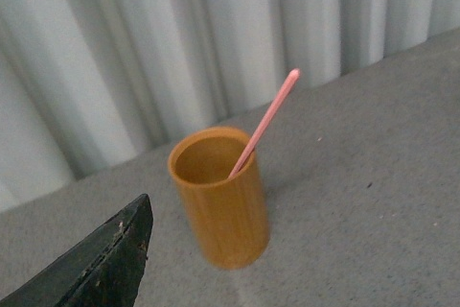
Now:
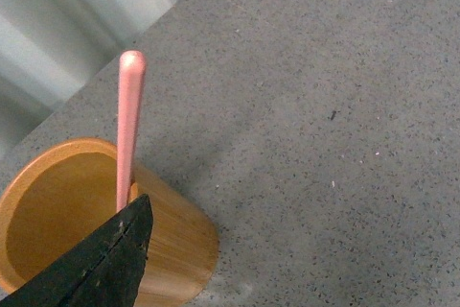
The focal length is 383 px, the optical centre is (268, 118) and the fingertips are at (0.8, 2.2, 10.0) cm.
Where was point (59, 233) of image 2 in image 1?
[191, 180]
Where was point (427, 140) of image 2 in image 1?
[432, 216]
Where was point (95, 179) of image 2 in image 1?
[221, 158]
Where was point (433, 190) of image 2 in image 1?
[428, 246]
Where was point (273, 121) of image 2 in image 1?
[327, 179]
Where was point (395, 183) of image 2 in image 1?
[402, 235]
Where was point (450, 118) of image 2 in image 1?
[452, 207]
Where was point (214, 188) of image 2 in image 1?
[275, 207]
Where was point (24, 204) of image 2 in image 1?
[184, 154]
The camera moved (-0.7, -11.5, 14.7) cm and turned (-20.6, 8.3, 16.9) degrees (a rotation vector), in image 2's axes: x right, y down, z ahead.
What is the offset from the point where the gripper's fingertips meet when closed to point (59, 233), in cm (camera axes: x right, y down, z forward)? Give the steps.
Match in image 1: (191, 180)
Lens distortion: small
With the camera's turn undone = (191, 180) rotated by (20.6, -8.3, -16.9) degrees = (134, 71)
Disparity in y = 71 - 233 = -162 px
Pixels from centre = 71 - 118 = -47 px
Depth = (focal length × move down - pixels from centre × move ahead) / disparity = (383 × (-11.5) - (-47) × 14.7) / (-162) = (-4404.5 - (-690.9)) / (-162) = -3713.6 / (-162) = 22.9 cm
Right of the camera ≈ -12.6 cm
Down from the camera ≈ 7.0 cm
Offset = (right, down, depth) - fingertips = (-12.6, 7.0, 22.9) - (0.8, 2.2, 10.0) = (-13.4, 4.8, 12.9) cm
Between the fingers? no
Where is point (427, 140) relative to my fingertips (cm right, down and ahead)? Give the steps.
Match in image 1: (432, 216)
Lens distortion: small
With the camera's turn undone = (432, 216) rotated by (20.6, -8.3, -16.9) degrees = (370, 35)
Disparity in y = 35 - 140 = -105 px
Pixels from centre = 35 - 118 = -83 px
Depth = (focal length × move down - pixels from centre × move ahead) / disparity = (383 × (-11.5) - (-83) × 14.7) / (-105) = (-4404.5 - (-1220.1)) / (-105) = -3184.4 / (-105) = 30.3 cm
Right of the camera = (x - centre x) × depth / focal length = (427 - 268) × 30.3 / 383 = 12.6 cm
Down from the camera = (y - centre y) × depth / focal length = (140 - 118) × 30.3 / 383 = 1.7 cm
Offset = (right, down, depth) - fingertips = (12.6, 1.7, 30.3) - (0.8, 2.2, 10.0) = (11.8, -0.5, 20.3) cm
Between the fingers? no
